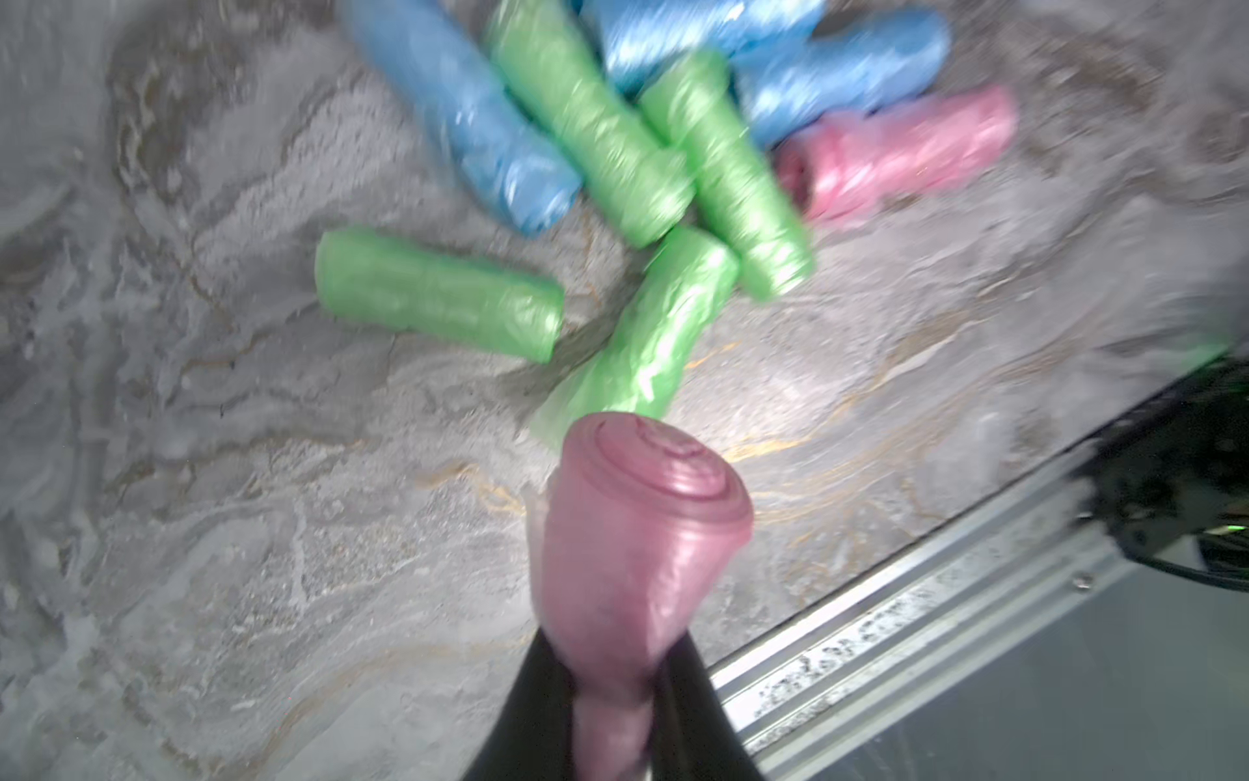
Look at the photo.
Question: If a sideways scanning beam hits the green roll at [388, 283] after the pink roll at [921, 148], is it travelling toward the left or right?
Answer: left

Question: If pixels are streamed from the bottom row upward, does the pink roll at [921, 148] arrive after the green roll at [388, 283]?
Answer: yes

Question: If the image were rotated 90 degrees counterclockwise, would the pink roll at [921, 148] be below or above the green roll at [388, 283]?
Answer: above

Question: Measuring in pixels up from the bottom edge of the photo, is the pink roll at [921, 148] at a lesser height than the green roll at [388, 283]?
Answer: no

